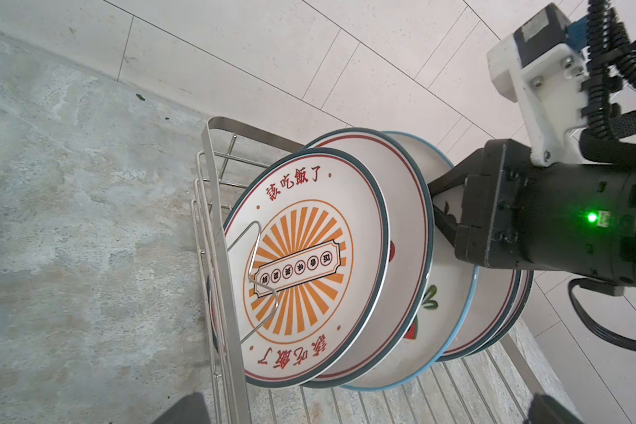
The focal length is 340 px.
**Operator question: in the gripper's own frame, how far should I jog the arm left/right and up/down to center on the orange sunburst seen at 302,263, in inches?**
Move the gripper 1.9 inches left and 2.6 inches down.

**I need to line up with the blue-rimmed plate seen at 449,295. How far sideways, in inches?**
Should be 2.5 inches right.

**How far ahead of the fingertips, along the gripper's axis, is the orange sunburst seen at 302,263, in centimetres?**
Looks like 17.0 centimetres.

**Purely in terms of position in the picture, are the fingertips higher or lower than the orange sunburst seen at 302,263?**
The fingertips are lower in the picture.

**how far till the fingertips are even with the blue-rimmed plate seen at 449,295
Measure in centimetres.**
The blue-rimmed plate seen at 449,295 is 13.8 centimetres ahead.

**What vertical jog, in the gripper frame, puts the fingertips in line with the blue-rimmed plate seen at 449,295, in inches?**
Shift 2.9 inches down.

